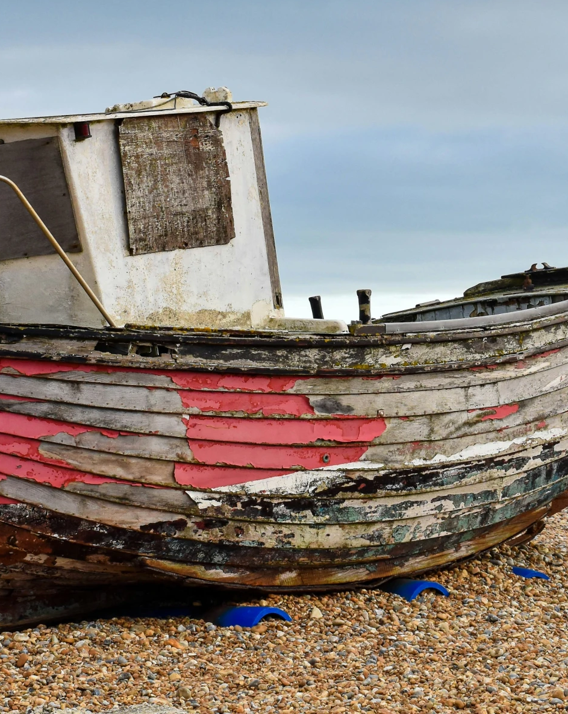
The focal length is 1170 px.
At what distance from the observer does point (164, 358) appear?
7327 millimetres

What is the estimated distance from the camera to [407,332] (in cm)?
851

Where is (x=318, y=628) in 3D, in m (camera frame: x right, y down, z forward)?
(0.23, 1.82, 7.87)

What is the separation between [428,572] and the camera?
9758mm

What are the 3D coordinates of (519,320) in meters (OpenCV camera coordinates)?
(1.95, -0.31, 9.82)

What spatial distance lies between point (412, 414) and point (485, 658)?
1861 millimetres

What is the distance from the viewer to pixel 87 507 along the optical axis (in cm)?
739

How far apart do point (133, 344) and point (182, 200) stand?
5.87ft

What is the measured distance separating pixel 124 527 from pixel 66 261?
5.75ft

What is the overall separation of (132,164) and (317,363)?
6.47 ft

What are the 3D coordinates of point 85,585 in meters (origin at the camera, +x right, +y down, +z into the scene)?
(-1.35, 1.55, 7.88)

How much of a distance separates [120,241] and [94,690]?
3.23 meters

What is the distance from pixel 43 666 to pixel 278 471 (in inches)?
80.5

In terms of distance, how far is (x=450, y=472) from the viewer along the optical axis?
29.2 feet

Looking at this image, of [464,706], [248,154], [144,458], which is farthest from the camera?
[248,154]

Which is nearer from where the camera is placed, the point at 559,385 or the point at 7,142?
the point at 7,142

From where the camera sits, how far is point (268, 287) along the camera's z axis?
9.44 m

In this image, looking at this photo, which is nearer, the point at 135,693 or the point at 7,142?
the point at 135,693

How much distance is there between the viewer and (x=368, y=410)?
8214 mm

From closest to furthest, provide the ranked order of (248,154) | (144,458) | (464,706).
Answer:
(464,706) < (144,458) < (248,154)

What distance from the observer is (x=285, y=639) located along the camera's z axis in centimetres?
754

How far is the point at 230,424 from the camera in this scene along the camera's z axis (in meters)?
7.66
